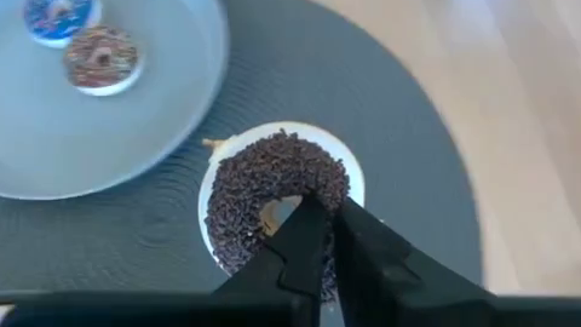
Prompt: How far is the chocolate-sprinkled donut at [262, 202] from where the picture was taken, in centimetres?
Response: ~10.8 centimetres

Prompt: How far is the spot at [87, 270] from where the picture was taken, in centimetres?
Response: ~21.4 centimetres

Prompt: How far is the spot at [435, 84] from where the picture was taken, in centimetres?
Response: ~26.6 centimetres

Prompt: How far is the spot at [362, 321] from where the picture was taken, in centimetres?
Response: ~7.7 centimetres

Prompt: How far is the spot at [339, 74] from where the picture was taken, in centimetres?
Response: ~26.3 centimetres

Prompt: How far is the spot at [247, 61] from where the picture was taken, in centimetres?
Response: ~26.3 centimetres

